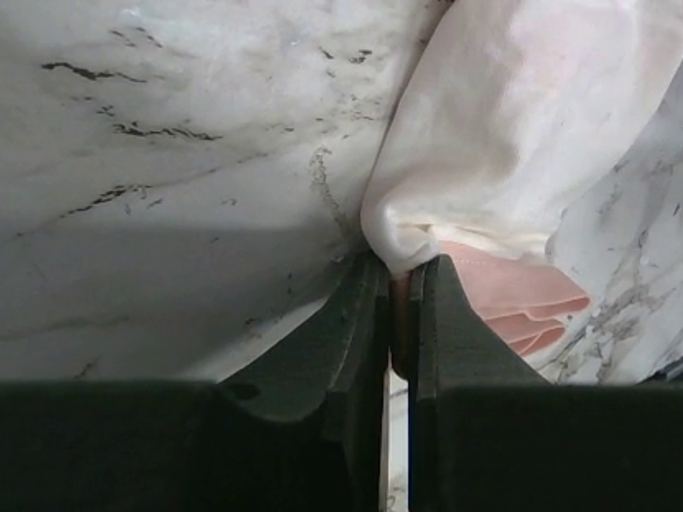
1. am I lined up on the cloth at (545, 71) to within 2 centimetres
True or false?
false
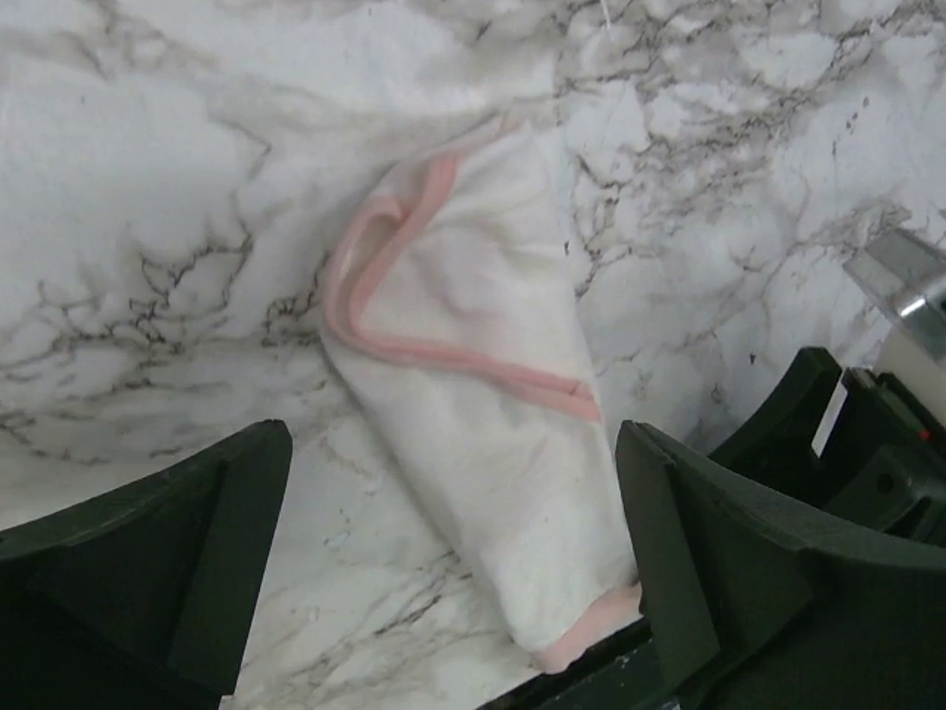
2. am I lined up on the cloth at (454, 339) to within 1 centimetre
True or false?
false
